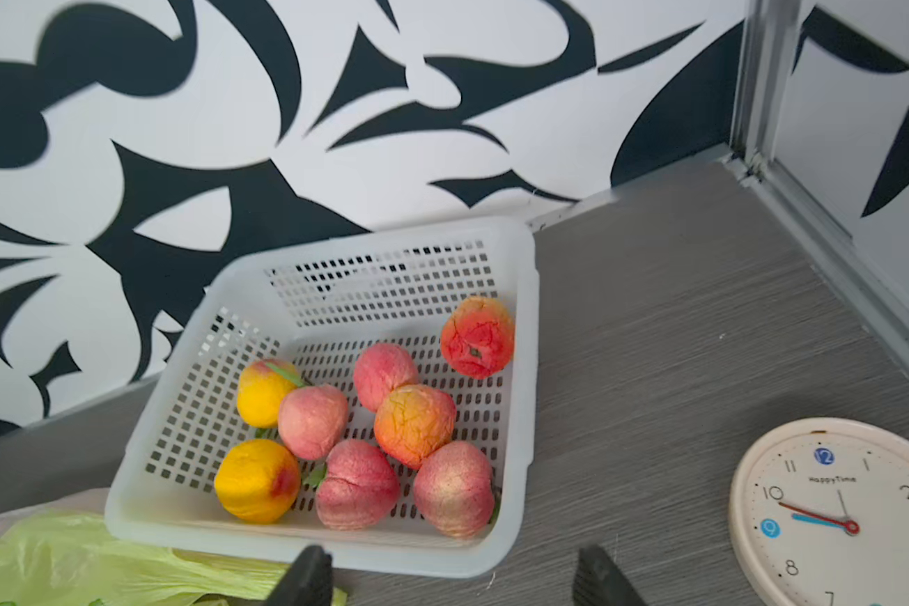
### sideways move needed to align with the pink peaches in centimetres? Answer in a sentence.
The sideways correction needed to align the end effector with the pink peaches is 1.3 centimeters left.

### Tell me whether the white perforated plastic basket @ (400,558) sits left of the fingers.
yes

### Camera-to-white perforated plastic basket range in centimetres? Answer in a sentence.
The distance from the camera to the white perforated plastic basket is 27.5 centimeters.

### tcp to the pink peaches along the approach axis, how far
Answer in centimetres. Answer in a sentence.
Along the tool axis, the pink peaches sit beyond the tool tip by 17.9 centimeters.

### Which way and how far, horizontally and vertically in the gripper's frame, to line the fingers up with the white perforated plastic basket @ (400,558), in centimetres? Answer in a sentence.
To line the gripper up with the white perforated plastic basket @ (400,558) in its own frame, it should move 4.0 centimeters left and 16.1 centimeters down.

